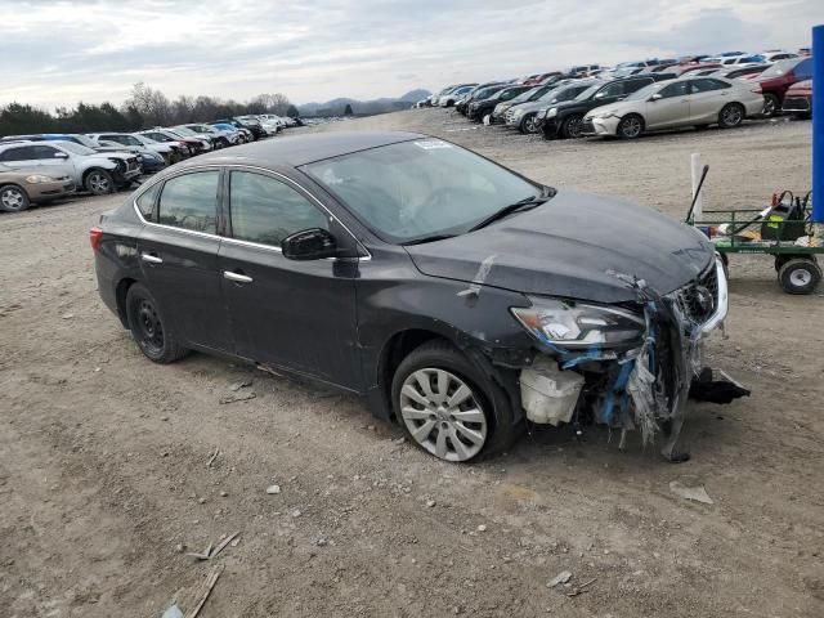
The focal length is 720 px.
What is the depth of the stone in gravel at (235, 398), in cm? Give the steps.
Edge pixels: (219, 400), (256, 395)
True size: about 26.7 cm
Apparent size = sqrt((256 - 219)^2 + (400 - 395)^2) = 37 px
Depth = focal length * true size / apparent size = 720 * 26.7 / 37 = 519.6 cm
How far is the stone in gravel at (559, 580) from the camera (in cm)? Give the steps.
Edge pixels: (548, 587), (570, 572)
True size: about 11.4 cm
Apparent size = sqrt((570 - 548)^2 + (587 - 572)^2) = 27 px
Depth = focal length * true size / apparent size = 720 * 11.4 / 27 = 304.0 cm
